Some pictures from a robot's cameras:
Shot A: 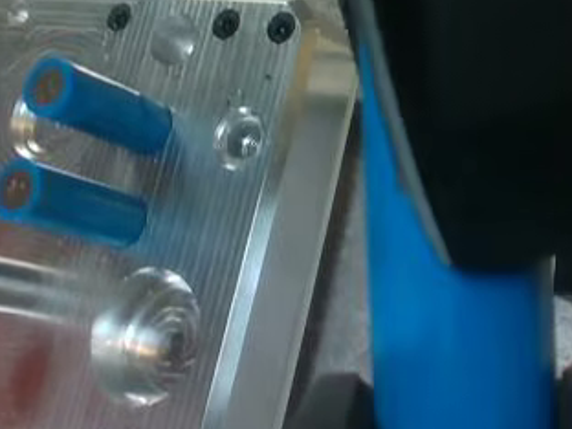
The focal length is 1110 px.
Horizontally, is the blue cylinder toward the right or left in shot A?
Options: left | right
left
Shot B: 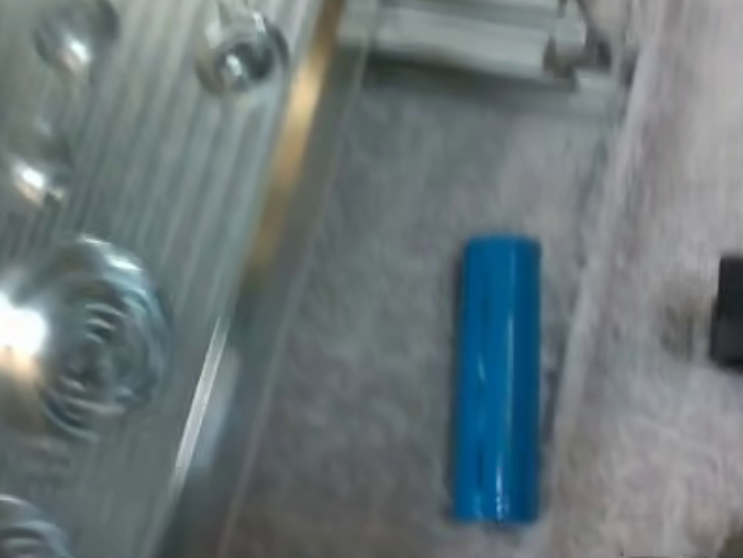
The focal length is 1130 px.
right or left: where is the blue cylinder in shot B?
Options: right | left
right
